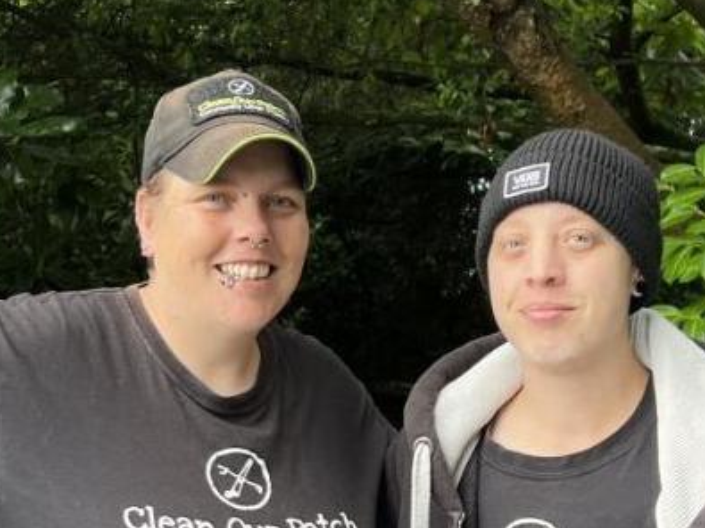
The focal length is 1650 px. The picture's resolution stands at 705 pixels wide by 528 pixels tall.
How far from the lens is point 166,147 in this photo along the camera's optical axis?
250cm

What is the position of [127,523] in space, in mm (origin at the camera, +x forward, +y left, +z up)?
(2297, 315, -364)

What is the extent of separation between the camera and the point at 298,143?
8.17 ft

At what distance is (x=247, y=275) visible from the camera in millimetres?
2433

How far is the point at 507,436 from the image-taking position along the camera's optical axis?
253 cm

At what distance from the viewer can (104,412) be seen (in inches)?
93.7

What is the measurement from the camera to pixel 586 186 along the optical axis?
93.0 inches

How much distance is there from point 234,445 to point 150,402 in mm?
139

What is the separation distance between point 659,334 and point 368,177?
5.64m

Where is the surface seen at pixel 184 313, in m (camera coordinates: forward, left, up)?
(2.45, 0.25, -0.07)

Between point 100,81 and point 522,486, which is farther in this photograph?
point 100,81

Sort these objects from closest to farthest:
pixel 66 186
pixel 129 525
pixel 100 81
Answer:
pixel 129 525 → pixel 66 186 → pixel 100 81

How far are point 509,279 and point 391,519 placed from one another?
19.4 inches

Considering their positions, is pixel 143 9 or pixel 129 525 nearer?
pixel 129 525

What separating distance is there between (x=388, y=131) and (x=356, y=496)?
172 inches

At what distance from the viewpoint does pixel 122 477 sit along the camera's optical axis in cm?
233

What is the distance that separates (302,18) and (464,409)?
3.73 m

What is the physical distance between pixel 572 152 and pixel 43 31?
3531 mm

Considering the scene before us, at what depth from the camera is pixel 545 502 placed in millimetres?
2431

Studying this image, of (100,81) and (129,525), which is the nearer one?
(129,525)

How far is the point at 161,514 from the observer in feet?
7.61

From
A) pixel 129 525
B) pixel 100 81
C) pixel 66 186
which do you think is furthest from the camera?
pixel 100 81

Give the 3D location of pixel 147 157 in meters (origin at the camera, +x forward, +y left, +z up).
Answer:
(2.56, 0.32, 0.16)
